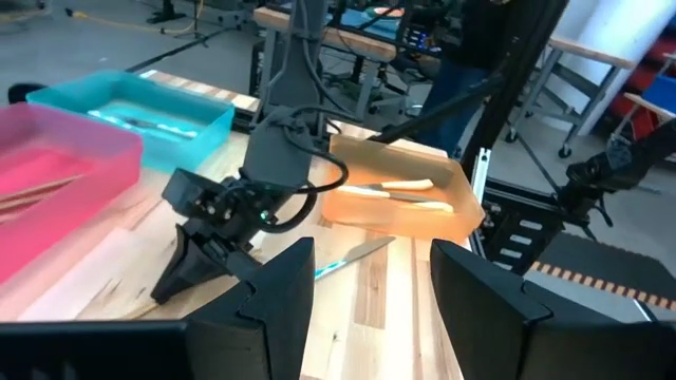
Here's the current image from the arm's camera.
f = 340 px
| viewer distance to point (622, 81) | 3.48 m |
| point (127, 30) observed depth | 3.52 m |
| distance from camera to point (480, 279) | 0.08 m |
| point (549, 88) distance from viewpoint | 3.75 m |
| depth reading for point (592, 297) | 1.95 m |
